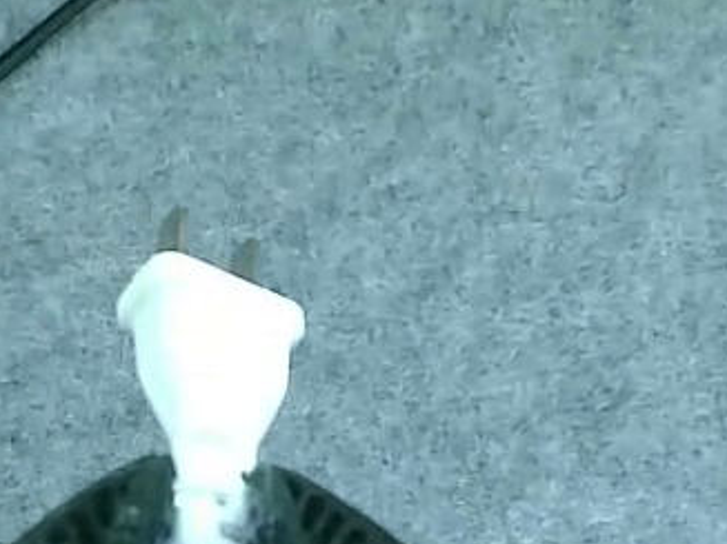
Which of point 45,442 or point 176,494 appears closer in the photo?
point 176,494

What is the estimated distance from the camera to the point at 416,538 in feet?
0.848

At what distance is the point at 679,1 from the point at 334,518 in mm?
184

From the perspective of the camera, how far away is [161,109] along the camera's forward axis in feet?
0.769

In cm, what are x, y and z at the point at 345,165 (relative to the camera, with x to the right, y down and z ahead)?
(-0.4, -2.6, 24.3)

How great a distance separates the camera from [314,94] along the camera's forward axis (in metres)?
0.240

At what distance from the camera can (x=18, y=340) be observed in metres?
0.234

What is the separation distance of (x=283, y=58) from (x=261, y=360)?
0.392ft

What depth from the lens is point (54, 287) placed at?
0.768ft

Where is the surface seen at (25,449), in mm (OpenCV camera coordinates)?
(-82, 43, 237)

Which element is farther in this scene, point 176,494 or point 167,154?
point 167,154

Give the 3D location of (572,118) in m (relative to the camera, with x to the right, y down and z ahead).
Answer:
(0.051, -0.038, 0.253)

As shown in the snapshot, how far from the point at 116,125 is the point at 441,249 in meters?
0.084

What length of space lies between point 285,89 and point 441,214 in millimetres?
49

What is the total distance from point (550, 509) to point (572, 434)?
21 millimetres

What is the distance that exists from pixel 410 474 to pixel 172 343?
0.136 metres

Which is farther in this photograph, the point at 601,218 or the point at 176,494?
the point at 601,218

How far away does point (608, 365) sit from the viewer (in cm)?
26.2

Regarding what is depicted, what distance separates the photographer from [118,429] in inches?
9.45

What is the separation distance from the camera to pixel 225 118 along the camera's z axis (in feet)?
0.778

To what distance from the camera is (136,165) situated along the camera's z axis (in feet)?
0.769
